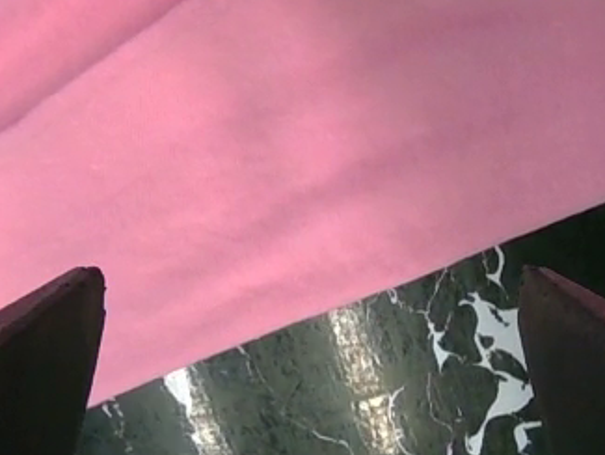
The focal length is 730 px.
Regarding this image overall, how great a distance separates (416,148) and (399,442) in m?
0.10

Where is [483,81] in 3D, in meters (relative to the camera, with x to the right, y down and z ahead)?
(0.050, -0.040, 0.199)

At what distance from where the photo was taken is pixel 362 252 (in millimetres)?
227

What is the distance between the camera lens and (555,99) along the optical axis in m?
0.19

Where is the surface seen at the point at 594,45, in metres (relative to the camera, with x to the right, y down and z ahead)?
(0.076, -0.047, 0.185)

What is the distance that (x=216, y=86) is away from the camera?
22.3cm

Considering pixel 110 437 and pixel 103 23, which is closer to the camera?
pixel 103 23

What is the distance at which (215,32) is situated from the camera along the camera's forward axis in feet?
0.70

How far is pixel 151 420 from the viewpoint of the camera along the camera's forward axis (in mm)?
289

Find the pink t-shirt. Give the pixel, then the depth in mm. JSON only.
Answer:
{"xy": [365, 17], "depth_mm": 201}

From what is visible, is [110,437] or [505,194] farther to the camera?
[110,437]

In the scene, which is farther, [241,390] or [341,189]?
[241,390]

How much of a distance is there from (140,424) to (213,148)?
124 mm

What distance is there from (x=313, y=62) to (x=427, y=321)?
8.9cm

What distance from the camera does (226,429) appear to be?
0.911 ft

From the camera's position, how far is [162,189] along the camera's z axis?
0.24 m

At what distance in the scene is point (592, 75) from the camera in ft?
0.62

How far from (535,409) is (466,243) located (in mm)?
60
